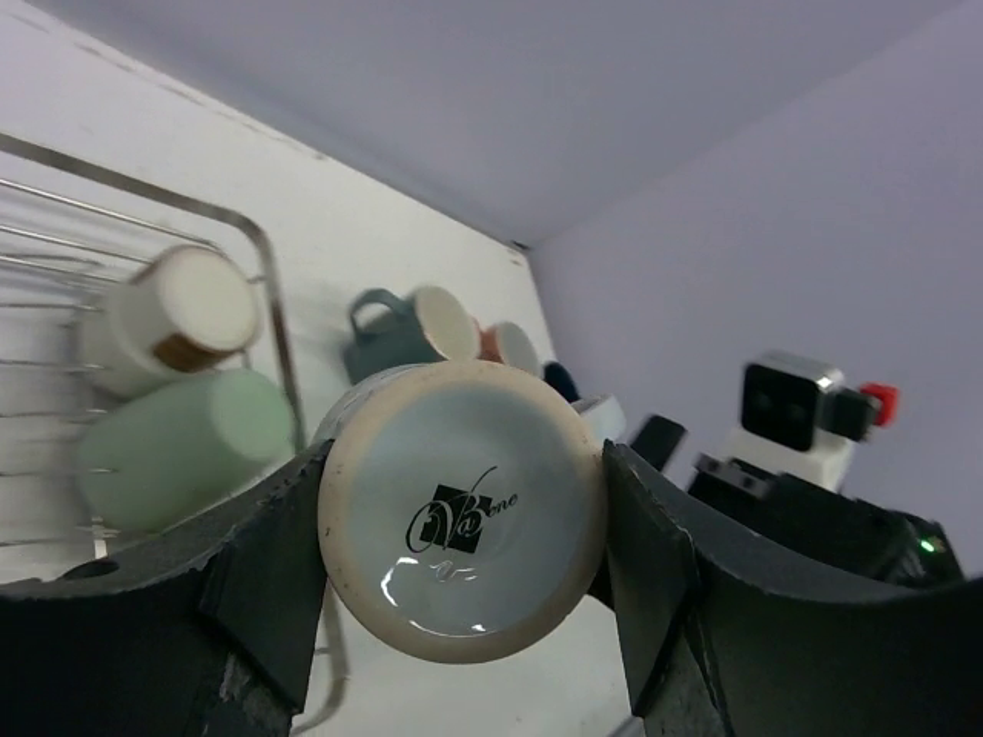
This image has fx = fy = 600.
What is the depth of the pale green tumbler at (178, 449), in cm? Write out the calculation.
Actual span ≈ 12.1 cm
Edges: (84, 497), (283, 397)
Span in the image = √((283 − 84)² + (497 − 397)²) = 223 px
Depth = focal length × actual span / span in the image = 600 × 12.1 / 223 = 32.6 cm
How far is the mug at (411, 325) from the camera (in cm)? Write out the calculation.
Actual span ≈ 10.8 cm
Edges: (354, 338), (467, 314)
Span in the image = √((467 − 354)² + (338 − 314)²) = 116 px
Depth = focal length × actual span / span in the image = 600 × 10.8 / 116 = 55.9 cm
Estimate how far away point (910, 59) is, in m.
0.79
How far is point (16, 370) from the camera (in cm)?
35.0
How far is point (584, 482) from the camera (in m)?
0.13
